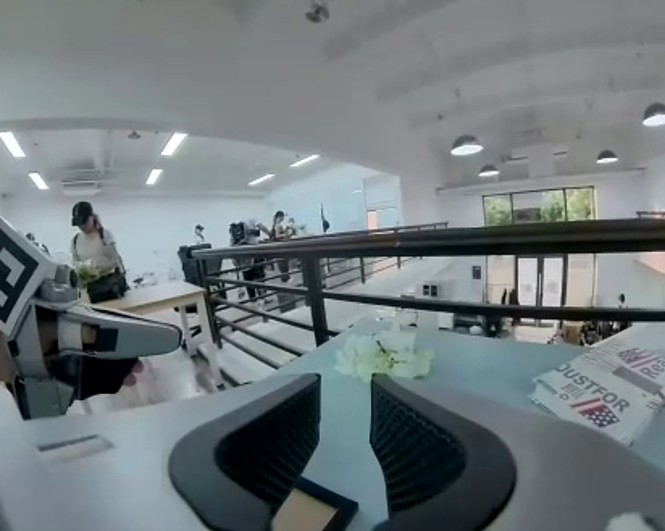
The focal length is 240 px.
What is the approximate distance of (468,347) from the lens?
1.599 feet

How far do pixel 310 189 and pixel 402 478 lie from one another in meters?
6.25

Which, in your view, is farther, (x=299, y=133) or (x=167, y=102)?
(x=299, y=133)

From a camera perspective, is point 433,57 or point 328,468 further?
point 433,57

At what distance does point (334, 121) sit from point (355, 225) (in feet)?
8.78

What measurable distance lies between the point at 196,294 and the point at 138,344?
155.1 cm

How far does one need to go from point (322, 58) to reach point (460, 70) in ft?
7.25

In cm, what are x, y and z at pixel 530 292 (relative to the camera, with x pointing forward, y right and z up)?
(555.4, 542.9, -80.7)

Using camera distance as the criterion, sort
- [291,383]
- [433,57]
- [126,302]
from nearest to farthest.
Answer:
[291,383] → [126,302] → [433,57]

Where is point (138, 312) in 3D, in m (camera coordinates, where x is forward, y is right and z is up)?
(1.229, -1.157, -0.287)

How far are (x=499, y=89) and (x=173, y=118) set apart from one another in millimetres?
4971

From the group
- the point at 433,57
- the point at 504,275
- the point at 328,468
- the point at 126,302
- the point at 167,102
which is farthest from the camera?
the point at 504,275

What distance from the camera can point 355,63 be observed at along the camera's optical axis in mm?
3025

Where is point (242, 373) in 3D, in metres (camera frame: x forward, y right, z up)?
(1.788, -0.708, -0.856)

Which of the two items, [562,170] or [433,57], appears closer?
[433,57]

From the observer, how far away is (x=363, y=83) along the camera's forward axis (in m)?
3.47

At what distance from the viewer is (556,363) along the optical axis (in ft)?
1.13

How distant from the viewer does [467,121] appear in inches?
165.93

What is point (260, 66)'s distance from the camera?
2274mm

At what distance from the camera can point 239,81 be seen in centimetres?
217.7

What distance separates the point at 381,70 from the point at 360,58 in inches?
16.58

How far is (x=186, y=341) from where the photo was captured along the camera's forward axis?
2.22m

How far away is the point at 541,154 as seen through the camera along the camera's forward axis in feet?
13.81
